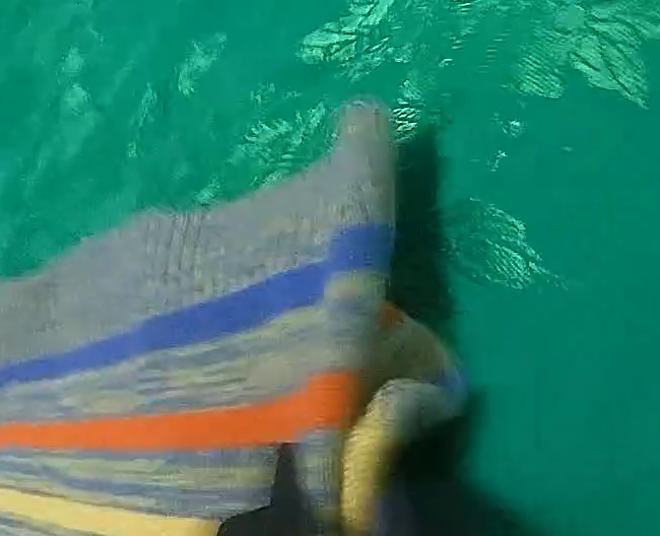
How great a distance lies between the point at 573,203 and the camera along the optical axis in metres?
0.110

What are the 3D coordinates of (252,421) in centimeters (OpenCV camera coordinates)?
(-1.6, 3.2, 12.7)

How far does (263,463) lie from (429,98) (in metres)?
0.090

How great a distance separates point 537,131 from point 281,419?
3.05 inches

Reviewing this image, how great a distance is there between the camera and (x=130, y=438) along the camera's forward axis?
15.7cm

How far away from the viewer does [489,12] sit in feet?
0.454

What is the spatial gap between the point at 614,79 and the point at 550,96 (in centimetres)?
1.4

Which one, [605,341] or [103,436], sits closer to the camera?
[605,341]

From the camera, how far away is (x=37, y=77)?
15.46 inches

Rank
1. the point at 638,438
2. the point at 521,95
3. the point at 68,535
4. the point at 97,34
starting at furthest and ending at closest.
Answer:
the point at 97,34
the point at 68,535
the point at 521,95
the point at 638,438

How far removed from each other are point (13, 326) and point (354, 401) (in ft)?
0.584

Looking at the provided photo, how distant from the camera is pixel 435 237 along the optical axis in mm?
128

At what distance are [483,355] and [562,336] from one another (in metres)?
0.016

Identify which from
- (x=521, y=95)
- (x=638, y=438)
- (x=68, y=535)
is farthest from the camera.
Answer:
(x=68, y=535)

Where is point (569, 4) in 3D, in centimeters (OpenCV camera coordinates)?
(5.3, -6.0, 12.4)

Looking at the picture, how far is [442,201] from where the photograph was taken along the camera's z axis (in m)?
0.130

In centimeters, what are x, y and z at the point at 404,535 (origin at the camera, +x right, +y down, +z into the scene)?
(1.1, 3.8, 8.2)

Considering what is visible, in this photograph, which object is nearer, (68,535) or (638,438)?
(638,438)

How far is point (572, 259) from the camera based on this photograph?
106 millimetres

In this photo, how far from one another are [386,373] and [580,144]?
58 mm

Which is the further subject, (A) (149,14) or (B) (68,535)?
(A) (149,14)

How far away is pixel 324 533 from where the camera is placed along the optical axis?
0.099 meters

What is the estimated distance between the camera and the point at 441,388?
0.363 ft
